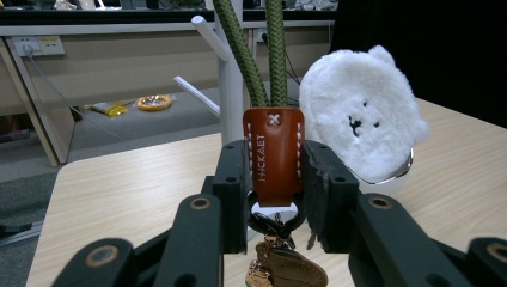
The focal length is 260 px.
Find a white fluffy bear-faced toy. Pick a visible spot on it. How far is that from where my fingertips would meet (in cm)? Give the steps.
Where the fingertips would meet: at (275, 160), depth ~ 11.4 cm
White fluffy bear-faced toy: at (358, 104), depth ~ 27.5 cm
Forward = object depth - fingertip depth = 27.5 - 11.4 = 16.1 cm
Right of the fingertips ~ 10.1 cm
Down from the fingertips ~ -4.9 cm
Straight-line distance = sqrt(forward**2 + right**2 + down**2) = sqrt(16.1**2 + 10.1**2 + (-4.9)**2) = 19.6 cm
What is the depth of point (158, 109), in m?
2.10
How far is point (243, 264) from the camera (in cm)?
25.3
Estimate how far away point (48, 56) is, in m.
1.19
